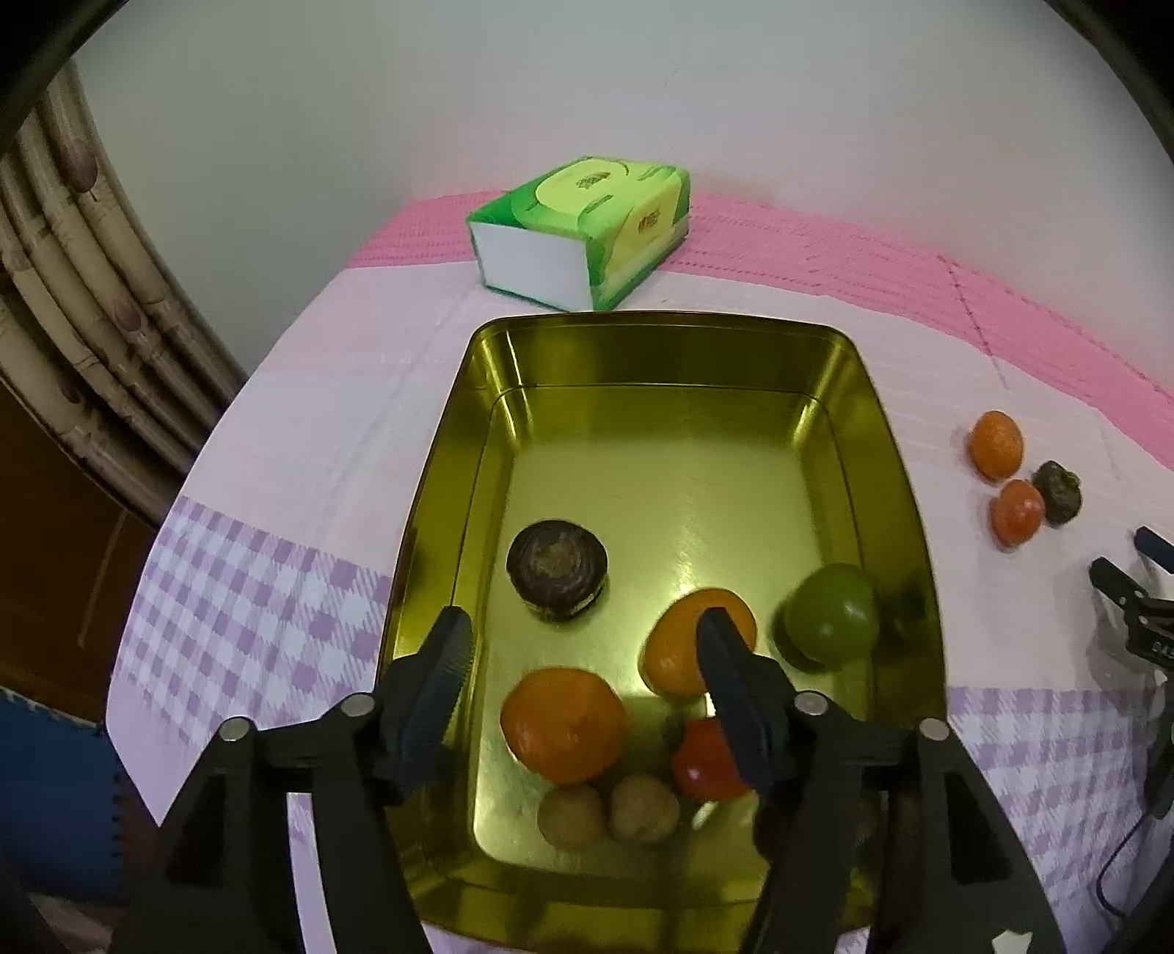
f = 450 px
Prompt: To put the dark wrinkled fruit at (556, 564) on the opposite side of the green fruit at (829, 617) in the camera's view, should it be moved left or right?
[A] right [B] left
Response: A

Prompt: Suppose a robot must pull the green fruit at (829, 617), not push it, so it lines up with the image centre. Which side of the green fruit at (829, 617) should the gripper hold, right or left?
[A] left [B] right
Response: A

